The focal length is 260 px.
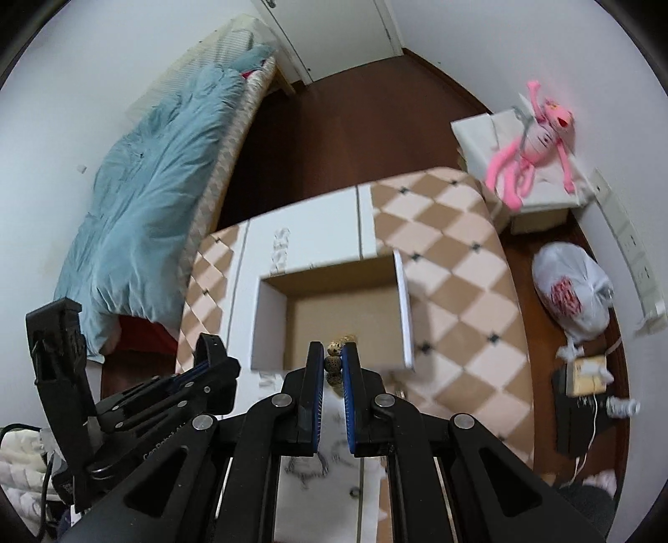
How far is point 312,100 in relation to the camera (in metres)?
1.588

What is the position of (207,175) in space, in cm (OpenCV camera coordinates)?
(-37.6, -32.9, 66.5)

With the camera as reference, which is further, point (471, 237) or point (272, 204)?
point (272, 204)

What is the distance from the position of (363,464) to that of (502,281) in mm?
279

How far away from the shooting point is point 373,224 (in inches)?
14.82

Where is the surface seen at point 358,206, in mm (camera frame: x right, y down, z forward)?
(43, -126, 402)

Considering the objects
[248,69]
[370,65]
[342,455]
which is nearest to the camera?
[342,455]

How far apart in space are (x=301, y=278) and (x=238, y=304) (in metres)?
0.157

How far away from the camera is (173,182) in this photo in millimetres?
550

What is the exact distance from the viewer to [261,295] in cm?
32.1

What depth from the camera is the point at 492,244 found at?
291mm

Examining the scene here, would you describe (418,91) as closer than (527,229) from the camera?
No

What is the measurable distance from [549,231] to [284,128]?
5.403 feet

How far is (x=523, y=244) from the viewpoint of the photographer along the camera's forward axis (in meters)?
0.660

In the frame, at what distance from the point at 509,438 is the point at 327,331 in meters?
0.271

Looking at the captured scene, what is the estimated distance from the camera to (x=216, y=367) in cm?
17.7

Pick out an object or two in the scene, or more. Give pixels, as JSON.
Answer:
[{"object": "tan beaded bracelet", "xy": [336, 348]}]

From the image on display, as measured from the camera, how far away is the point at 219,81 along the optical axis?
0.955m
